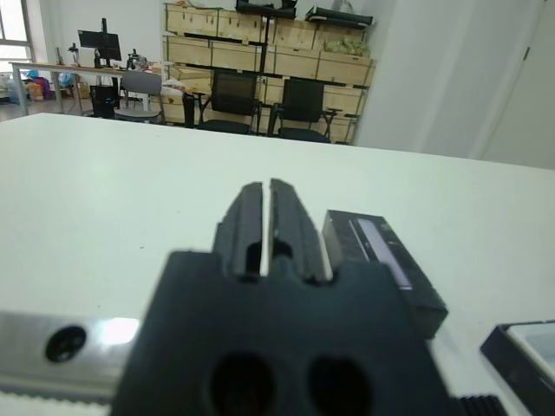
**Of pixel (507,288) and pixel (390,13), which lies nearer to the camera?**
Pixel (507,288).

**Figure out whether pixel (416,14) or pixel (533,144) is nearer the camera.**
Pixel (533,144).

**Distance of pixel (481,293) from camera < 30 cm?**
Yes.

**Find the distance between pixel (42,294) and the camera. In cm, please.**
15.3 cm.

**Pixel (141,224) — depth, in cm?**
23.2 cm.

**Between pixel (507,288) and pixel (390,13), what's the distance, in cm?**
278.9 cm.

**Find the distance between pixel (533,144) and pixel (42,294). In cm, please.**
258.9 cm.

